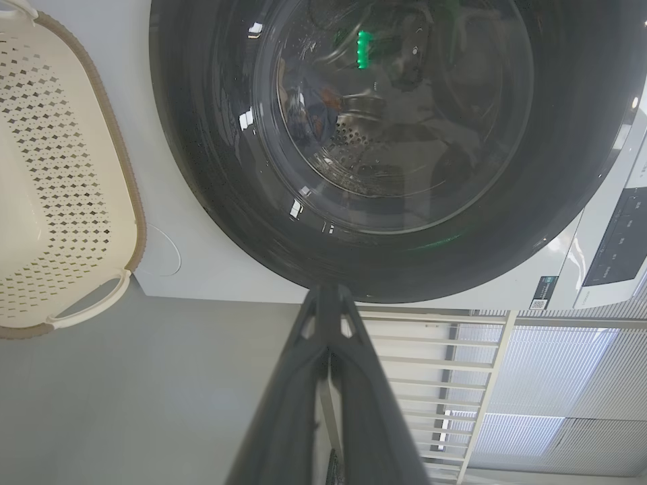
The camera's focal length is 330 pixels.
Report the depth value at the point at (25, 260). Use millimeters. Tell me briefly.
From where the picture was taken, the point at (25, 260) is about 398 mm away.
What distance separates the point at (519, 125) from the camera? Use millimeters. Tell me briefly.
The point at (519, 125) lies at roughly 325 mm from the camera.
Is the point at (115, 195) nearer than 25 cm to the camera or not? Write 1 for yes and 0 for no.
0
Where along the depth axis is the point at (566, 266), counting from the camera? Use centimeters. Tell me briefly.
The estimated depth of the point at (566, 266) from the camera is 39.9 cm.
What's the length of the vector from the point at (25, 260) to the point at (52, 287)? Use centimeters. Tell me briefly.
Measured point to point, the point at (25, 260) and the point at (52, 287) are 8.4 cm apart.
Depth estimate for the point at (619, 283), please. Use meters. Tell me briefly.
The point at (619, 283) sits 0.406 m from the camera.
